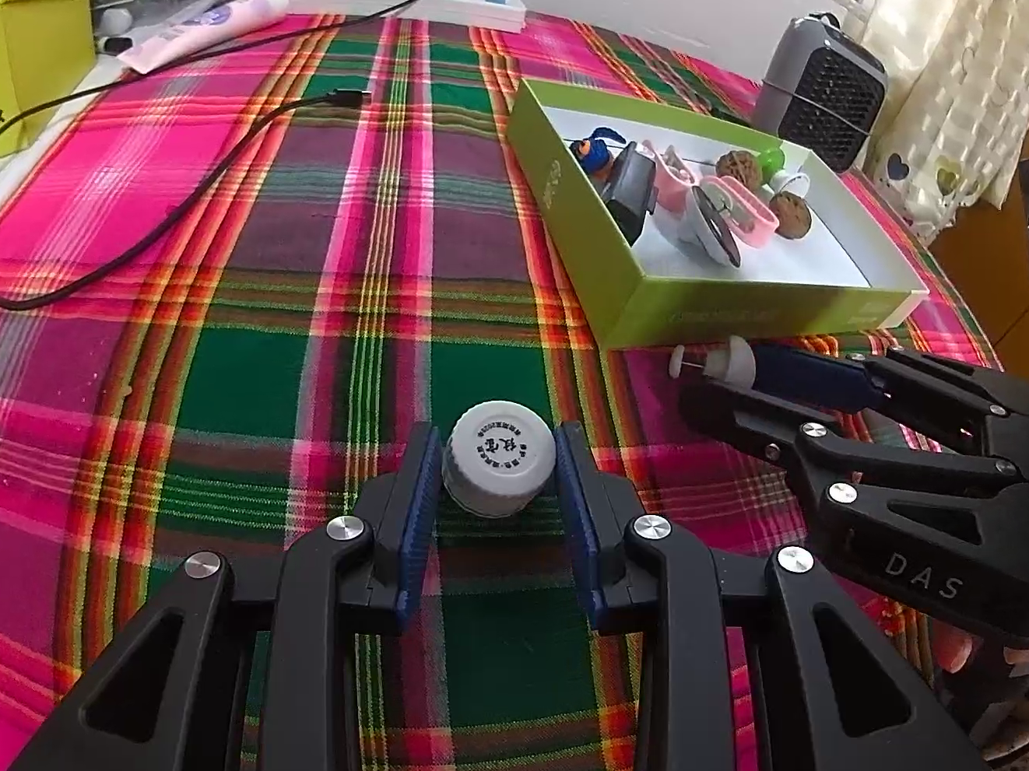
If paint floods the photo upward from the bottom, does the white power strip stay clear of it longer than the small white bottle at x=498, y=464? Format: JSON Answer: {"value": "yes"}
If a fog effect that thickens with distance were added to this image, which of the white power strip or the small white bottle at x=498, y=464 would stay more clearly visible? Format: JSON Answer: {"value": "the small white bottle"}
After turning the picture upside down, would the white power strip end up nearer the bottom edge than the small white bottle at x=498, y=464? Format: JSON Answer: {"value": "yes"}
